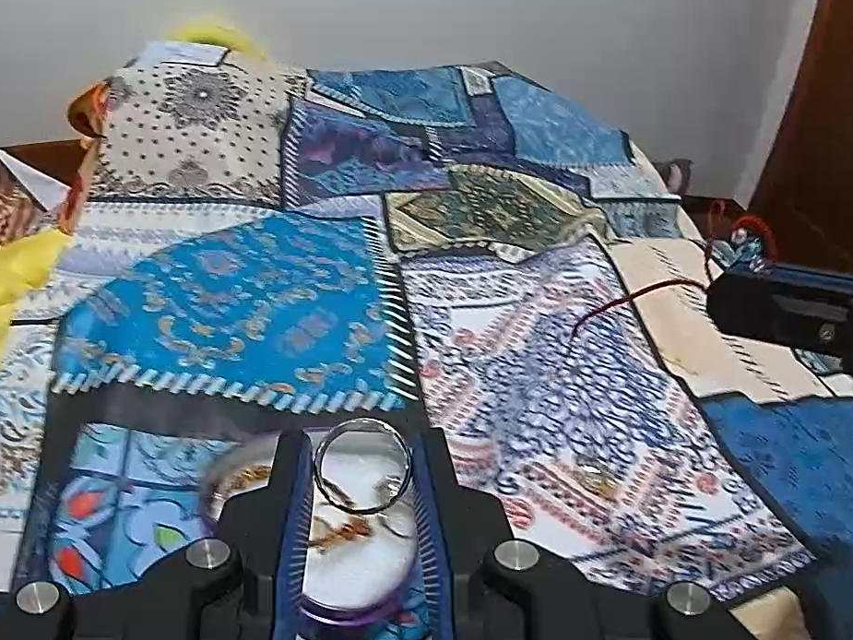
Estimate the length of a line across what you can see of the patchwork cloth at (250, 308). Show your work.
Actual size ≈ 21.0 cm
Edge pixels: (90, 296), (406, 321)
Apparent size = sqrt((406 - 90)^2 + (321 - 296)^2) = 317 px
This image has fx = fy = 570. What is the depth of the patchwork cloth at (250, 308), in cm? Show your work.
Depth = focal length * actual size / apparent size = 570 * 21.0 / 317 = 37.8 cm
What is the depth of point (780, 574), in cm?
17.6
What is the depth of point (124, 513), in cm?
24.7
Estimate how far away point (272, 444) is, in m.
0.26
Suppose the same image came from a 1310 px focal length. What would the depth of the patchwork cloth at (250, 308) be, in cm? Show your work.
Depth = focal length * actual size / apparent size = 1310 * 21.0 / 317 = 86.8 cm
